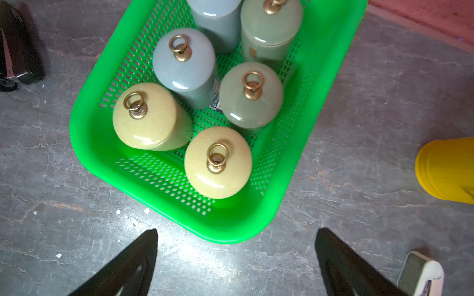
- How much farther forward along the approach axis is the grey canister near (183, 53) than the fingertips, in inches?
= 6.4
- Need the left-right offset of the grey-green canister near (270, 19) wrt the fingertips. Use inches. Count left as positive.
= -1.7
- How much should the end effector move right or left, up or down, and forward or back to get to the cream tea canister near (152, 121), in inches? Count left and down and forward as positive.
= 3.9, -0.9, 4.9
- I want to know how far the grey-green canister near (270, 19) is from the camera. Use inches.
= 8.2
- The gripper must shift which way to line up with the grey canister near (183, 53), left or right?
= left
